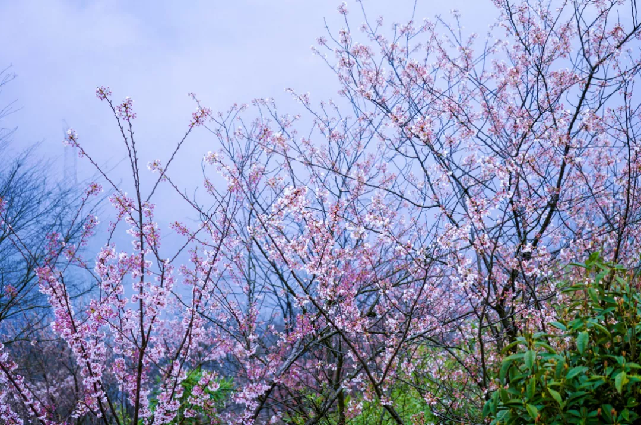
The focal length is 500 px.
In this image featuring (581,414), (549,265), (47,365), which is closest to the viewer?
(581,414)

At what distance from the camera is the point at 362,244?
3912mm

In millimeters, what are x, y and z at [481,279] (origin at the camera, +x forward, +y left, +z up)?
(3650, -1184, -497)

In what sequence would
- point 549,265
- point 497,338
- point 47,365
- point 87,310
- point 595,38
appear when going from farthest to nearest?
point 47,365
point 595,38
point 549,265
point 497,338
point 87,310

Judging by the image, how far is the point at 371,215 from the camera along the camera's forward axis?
11.0ft

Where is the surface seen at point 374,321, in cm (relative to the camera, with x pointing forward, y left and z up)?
(484, -53, -106)

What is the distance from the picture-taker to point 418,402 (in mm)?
5621

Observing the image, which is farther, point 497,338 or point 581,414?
point 497,338

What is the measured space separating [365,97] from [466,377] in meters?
2.53

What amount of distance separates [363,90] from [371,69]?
0.65 metres

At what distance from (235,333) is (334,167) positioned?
185cm

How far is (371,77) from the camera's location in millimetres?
5000

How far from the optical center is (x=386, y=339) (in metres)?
4.47

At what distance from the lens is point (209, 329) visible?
5.58 metres

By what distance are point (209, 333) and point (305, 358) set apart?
136cm

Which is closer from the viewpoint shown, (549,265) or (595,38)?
(549,265)

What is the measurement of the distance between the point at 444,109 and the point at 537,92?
778mm

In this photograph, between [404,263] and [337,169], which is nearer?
[404,263]

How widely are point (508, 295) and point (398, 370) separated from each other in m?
1.20

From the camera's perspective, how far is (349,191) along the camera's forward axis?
4.88 m

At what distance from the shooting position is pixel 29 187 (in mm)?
9016

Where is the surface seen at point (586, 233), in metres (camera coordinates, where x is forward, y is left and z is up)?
(4.61, -2.48, -0.20)

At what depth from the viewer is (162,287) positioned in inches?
103
